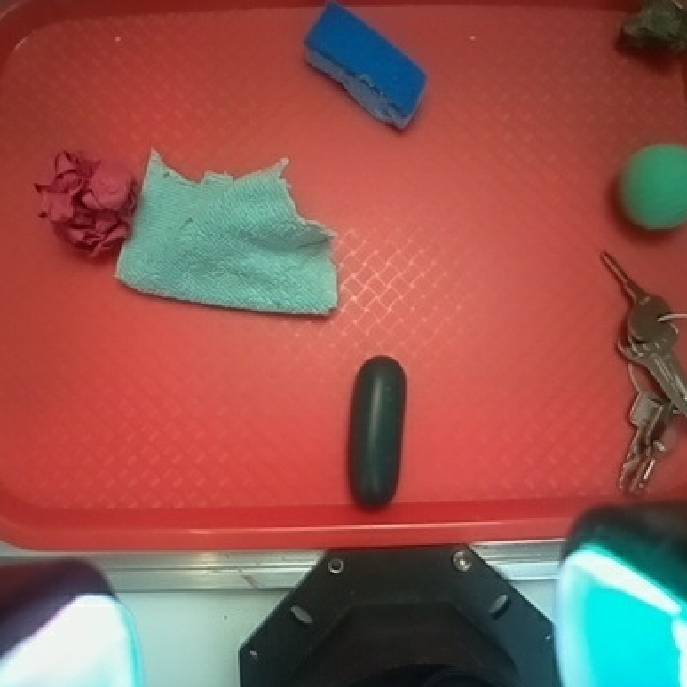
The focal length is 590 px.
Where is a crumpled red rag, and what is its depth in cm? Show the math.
Location: (84, 203)
Endpoints: (54, 174), (130, 231)
Size in the image = sqrt((130 - 54)^2 + (231 - 174)^2) = 95 px
Physical size ≈ 4.8 cm
Distance from the camera = focal length * physical size / size in the image = 590 * 4.8 / 95 = 29.8 cm
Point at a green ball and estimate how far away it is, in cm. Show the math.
Location: (663, 189)
Endpoints: (663, 144), (663, 229)
Size in the image = 229 - 144 = 85 px
Physical size ≈ 4.4 cm
Distance from the camera = focal length * physical size / size in the image = 590 * 4.4 / 85 = 30.5 cm
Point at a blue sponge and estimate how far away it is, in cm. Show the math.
Location: (364, 61)
Endpoints: (315, 24), (417, 109)
Size in the image = sqrt((417 - 315)^2 + (109 - 24)^2) = 133 px
Physical size ≈ 7.3 cm
Distance from the camera = focal length * physical size / size in the image = 590 * 7.3 / 133 = 32.4 cm
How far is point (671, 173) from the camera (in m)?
0.289
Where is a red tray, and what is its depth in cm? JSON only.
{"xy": [169, 512], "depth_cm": 30.1}
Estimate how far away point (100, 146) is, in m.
0.315
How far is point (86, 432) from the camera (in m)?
0.304
